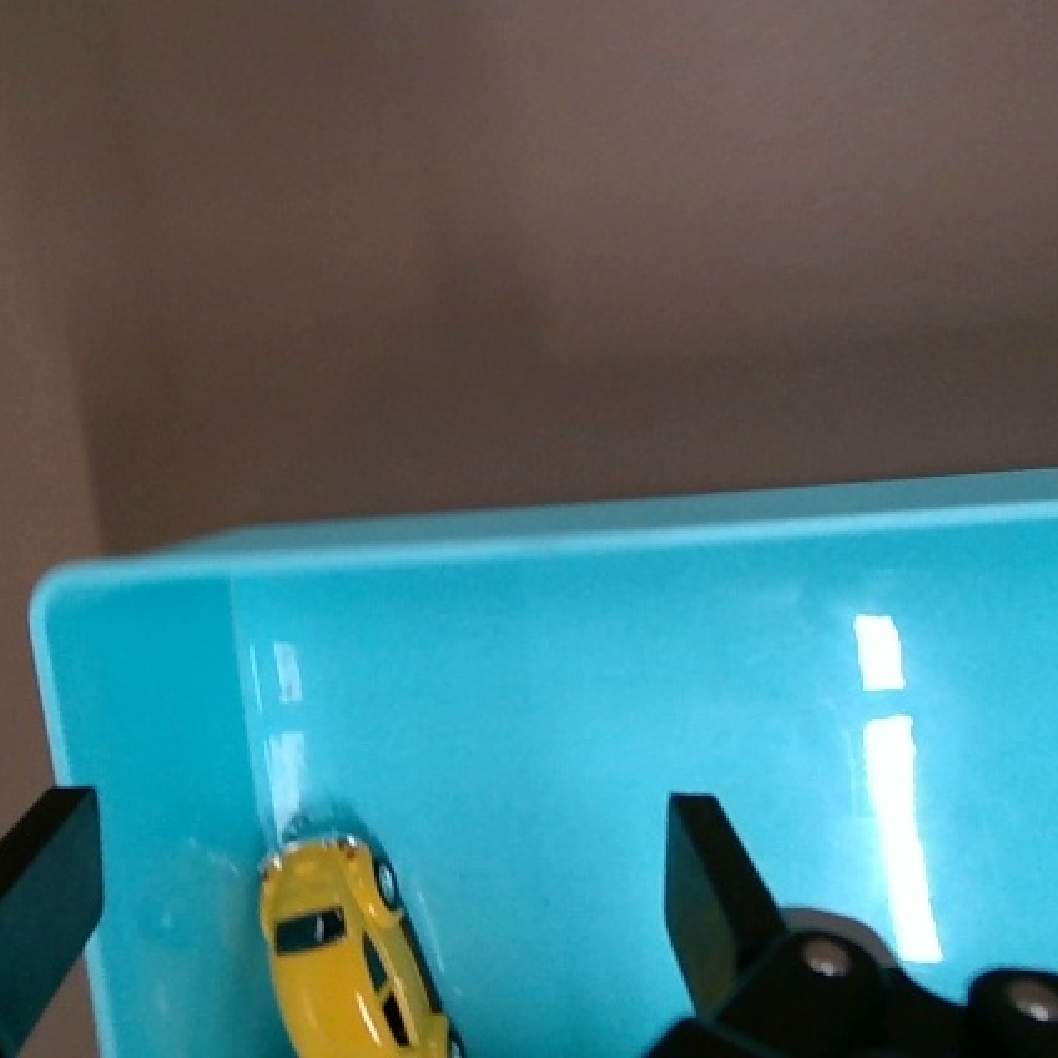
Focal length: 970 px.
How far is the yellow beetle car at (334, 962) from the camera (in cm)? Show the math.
Physical size ~ 4.9 cm
Opposite edges: (273, 983), (412, 937)
Apparent size = sqrt((412 - 273)**2 + (983 - 937)**2) = 146 px
Depth = focal length * physical size / apparent size = 970 * 4.9 / 146 = 32.6 cm
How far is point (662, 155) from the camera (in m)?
0.30
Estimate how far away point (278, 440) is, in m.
0.33
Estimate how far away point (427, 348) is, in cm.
32.0
